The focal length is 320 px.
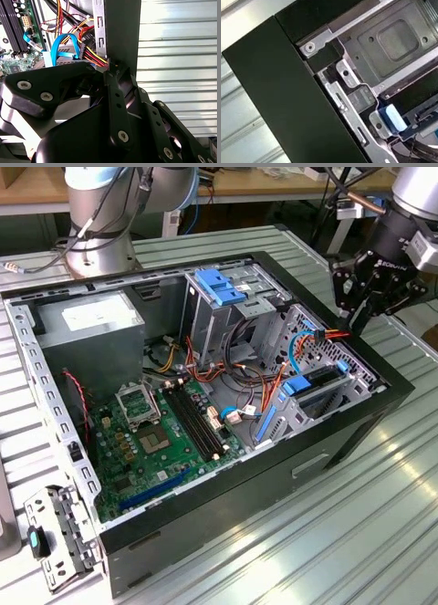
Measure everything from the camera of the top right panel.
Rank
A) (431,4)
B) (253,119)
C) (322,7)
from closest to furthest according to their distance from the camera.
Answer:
(322,7) < (431,4) < (253,119)

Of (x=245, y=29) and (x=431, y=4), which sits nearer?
(x=431, y=4)

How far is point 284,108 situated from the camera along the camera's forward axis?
0.572 feet

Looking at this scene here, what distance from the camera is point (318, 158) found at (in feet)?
0.56

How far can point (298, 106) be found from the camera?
174 mm

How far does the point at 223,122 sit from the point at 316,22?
0.23m

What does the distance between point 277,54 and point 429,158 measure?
0.16 meters

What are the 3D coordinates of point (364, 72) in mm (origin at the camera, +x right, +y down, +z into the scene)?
(38, -10, 339)

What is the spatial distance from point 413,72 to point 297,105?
0.239 feet

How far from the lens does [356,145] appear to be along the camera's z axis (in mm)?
170

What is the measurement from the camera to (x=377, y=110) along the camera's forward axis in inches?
7.26

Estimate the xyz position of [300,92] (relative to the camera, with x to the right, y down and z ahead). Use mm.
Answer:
(-15, 6, 173)

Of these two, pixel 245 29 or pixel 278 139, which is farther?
pixel 245 29

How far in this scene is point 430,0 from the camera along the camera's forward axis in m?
0.33

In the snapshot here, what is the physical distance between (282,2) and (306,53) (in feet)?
0.64

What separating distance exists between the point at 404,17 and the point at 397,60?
4.7 centimetres

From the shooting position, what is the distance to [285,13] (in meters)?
0.17

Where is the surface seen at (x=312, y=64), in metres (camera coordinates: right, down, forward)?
(-0.009, -0.009, 0.177)

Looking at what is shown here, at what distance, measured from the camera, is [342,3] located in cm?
17.0

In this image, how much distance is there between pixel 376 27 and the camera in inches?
13.28

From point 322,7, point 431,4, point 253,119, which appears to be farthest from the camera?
point 253,119

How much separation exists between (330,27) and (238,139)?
0.23 meters

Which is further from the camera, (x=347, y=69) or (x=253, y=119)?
(x=253, y=119)
